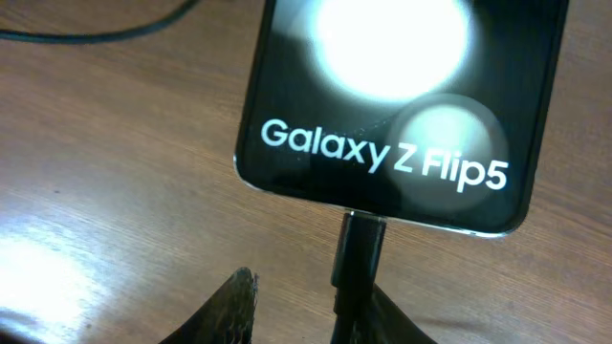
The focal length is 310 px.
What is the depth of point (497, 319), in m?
0.292
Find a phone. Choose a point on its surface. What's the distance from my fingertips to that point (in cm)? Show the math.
Where the fingertips would meet: pixel (302, 285), depth ≈ 9.5 cm
Phone: pixel (400, 85), depth ≈ 7.6 cm
Ahead = object depth - fingertip depth = 7.6 - 9.5 = -1.9 cm
Right of the fingertips ≈ 2.4 cm
Down from the fingertips ≈ -5.6 cm
Total distance = √(ahead² + right² + down²) = √((-1.9)² + 2.4² + (-5.6)²) = 6.4 cm
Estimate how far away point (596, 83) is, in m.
0.329
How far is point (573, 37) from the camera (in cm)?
34.0
